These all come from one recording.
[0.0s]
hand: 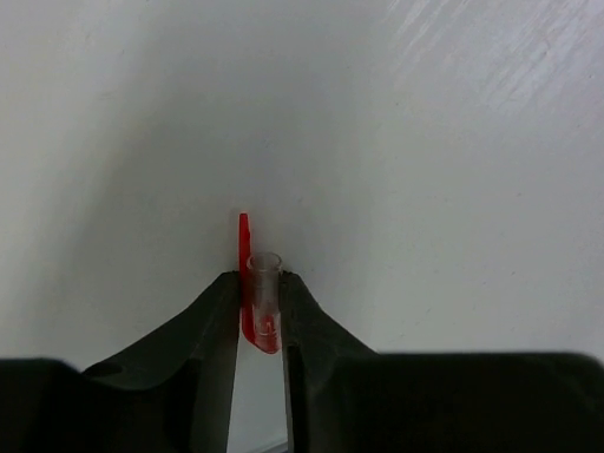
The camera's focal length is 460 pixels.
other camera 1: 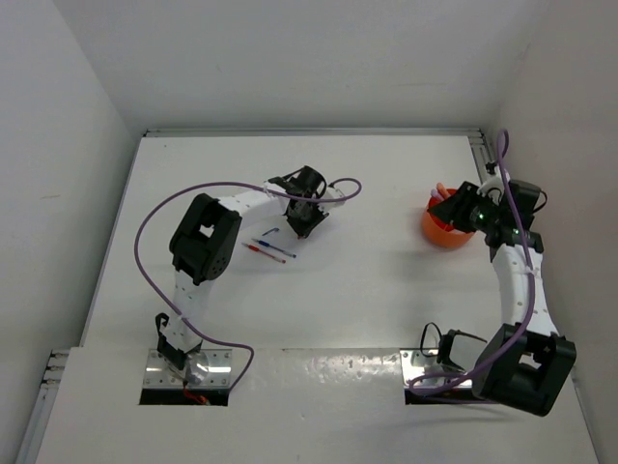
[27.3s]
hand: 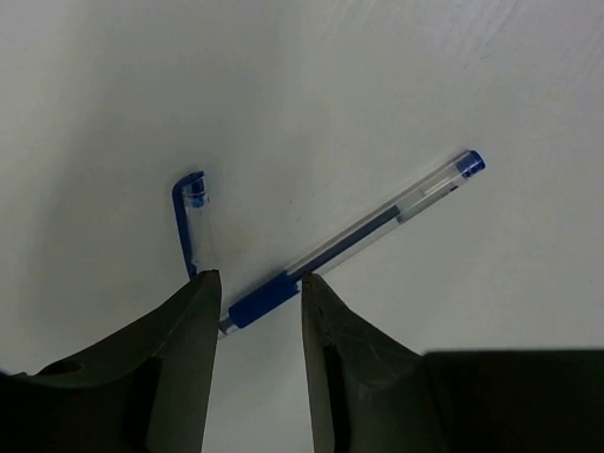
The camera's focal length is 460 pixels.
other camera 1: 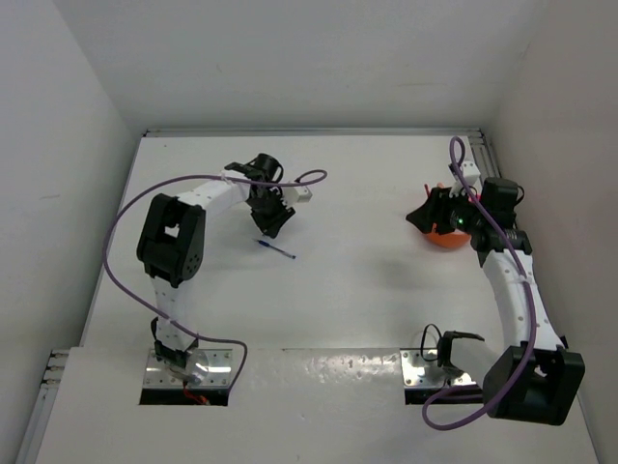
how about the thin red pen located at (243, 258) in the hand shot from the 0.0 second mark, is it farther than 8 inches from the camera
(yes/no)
No.
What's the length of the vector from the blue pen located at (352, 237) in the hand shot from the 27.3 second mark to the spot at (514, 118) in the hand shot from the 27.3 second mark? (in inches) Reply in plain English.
2.9 inches or so.
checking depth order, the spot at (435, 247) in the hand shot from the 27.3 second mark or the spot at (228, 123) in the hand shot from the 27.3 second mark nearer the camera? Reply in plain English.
Closer: the spot at (228, 123) in the hand shot from the 27.3 second mark
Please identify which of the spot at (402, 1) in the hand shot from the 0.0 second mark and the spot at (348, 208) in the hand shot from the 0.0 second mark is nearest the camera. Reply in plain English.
The spot at (402, 1) in the hand shot from the 0.0 second mark sits closer.
